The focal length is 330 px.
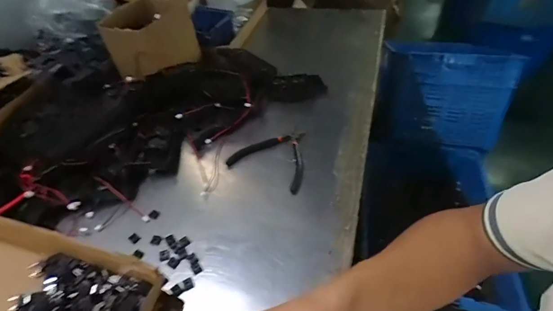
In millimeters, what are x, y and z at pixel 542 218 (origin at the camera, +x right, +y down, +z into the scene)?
(244, 58, 304)

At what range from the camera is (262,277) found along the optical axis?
1.347ft

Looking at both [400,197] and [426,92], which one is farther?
[400,197]

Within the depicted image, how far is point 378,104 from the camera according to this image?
1.31 metres

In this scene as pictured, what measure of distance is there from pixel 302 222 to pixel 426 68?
83.5cm

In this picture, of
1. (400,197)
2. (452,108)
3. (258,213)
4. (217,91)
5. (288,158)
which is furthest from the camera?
(400,197)

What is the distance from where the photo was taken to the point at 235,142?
61.8cm

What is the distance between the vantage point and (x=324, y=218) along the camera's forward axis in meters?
0.46

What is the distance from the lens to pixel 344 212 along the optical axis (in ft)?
1.52

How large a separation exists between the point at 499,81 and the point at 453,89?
0.459 ft

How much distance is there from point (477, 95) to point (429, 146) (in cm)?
24.3

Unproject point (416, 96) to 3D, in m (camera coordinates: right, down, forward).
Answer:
(0.493, -0.209, 1.173)

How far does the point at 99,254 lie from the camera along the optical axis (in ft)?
1.25

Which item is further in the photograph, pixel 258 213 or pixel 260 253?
pixel 258 213

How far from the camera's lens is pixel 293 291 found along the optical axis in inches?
15.72

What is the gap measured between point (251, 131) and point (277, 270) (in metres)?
0.29

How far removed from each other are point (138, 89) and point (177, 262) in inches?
14.89

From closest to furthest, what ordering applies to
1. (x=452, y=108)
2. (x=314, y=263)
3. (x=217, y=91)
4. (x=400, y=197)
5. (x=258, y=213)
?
1. (x=314, y=263)
2. (x=258, y=213)
3. (x=217, y=91)
4. (x=452, y=108)
5. (x=400, y=197)

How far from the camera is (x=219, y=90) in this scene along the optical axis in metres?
0.65

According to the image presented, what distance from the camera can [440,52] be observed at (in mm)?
1038

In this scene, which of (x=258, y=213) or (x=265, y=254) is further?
(x=258, y=213)

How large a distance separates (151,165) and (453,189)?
1.28 meters

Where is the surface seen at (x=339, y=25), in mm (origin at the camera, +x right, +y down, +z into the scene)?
(179, -371, 950)
